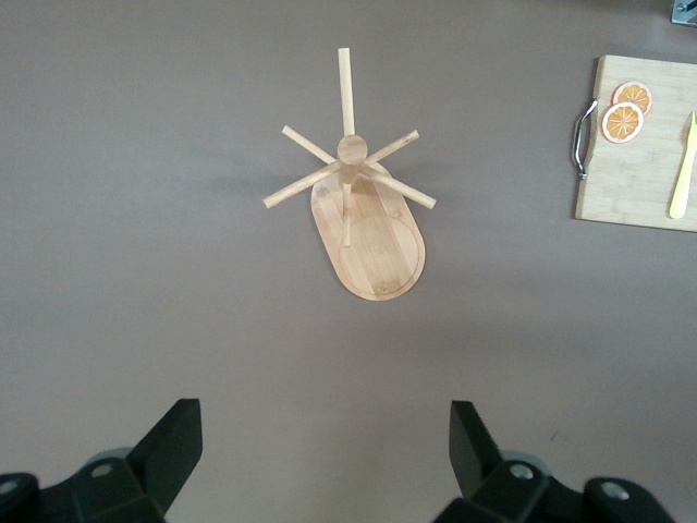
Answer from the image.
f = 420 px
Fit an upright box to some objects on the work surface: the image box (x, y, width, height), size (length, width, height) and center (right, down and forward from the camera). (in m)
1. wooden mug tree: [264, 48, 172, 253], [0.248, 0.176, 0.288], [0.032, -0.057, 0.489] m

